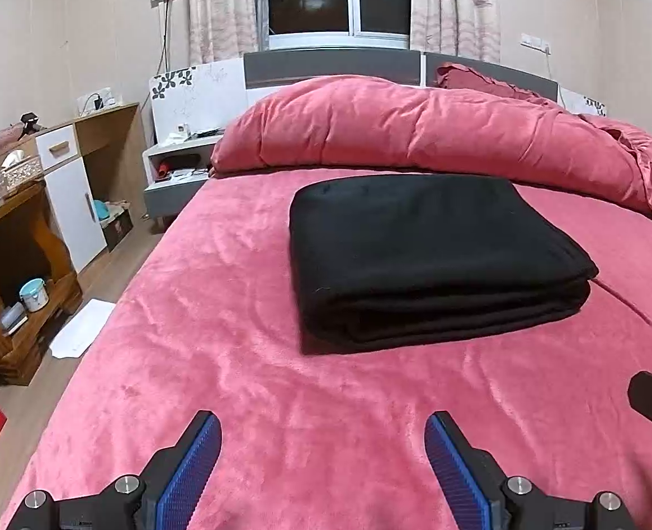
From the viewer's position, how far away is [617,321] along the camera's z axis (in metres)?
0.29

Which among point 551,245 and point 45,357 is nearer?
point 551,245

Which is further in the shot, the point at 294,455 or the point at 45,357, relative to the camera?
the point at 45,357

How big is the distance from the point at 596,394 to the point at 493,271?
0.15 meters

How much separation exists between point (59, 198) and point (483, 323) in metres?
1.50

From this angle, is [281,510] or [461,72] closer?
[281,510]

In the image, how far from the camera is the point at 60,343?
95.7 centimetres

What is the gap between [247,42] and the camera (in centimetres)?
156.1

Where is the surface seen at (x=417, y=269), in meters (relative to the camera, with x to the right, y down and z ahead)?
(0.070, 0.002, 0.256)

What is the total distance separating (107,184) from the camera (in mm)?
1889

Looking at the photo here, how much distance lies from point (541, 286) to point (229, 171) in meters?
0.70

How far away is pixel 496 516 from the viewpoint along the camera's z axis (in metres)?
0.05

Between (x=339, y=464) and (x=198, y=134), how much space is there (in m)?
1.87

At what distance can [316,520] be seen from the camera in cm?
15.4

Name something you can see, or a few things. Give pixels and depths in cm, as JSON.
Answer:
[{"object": "white cabinet", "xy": [71, 182], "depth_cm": 115.1}, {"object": "pink bed", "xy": [329, 406], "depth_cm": 22.7}, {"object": "nightstand", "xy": [178, 165], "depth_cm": 172.5}, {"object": "rolled pink duvet", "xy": [441, 126], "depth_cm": 66.7}, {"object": "black pants", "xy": [430, 254], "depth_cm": 27.2}]

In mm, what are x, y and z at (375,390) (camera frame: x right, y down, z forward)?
(37, 91, 239)

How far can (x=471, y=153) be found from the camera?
2.208 ft

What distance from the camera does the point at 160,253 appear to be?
46.3 cm
